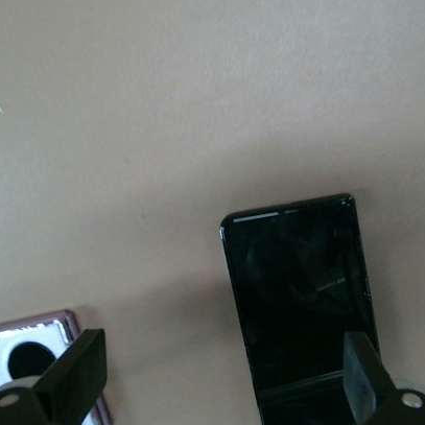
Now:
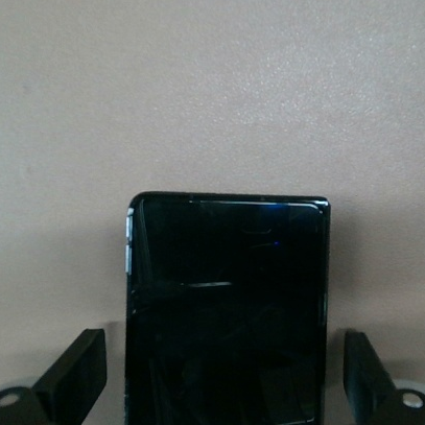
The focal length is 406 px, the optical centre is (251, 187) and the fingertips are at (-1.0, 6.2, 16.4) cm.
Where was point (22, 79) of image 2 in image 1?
[122, 154]
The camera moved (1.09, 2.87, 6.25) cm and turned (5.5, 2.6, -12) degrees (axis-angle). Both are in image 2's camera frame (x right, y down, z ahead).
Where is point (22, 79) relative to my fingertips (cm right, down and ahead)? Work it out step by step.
Same point in image 1: (122, 154)
Lens distortion: small
Corrected for the turn = (122, 154) rotated by (-5.5, -2.6, 12) degrees = (108, 164)
Parallax in x = 108 - 22 = 86 px
Pixels from centre = 108 - 251 = -143 px
Depth = (focal length · move right - pixels from centre · move ahead) / parallax = (406 · 1.09 - (-143) · 6.25) / 86 = (442.54 - (-893.75)) / 86 = 1336.29 / 86 = 15.5 cm
Right of the camera = (x - centre x) · depth / focal length = (22 - 251) · 15.5 / 406 = -8.7 cm
Down from the camera = (y - centre y) · depth / focal length = (79 - 187) · 15.5 / 406 = -4.1 cm
From the fingertips = (right, down, depth) - fingertips = (-8.7, -4.1, 15.5) - (-1.0, 6.2, 16.4) = (-7.7, -10.3, -0.9) cm
If I closed now, would that point be between the fingertips? no
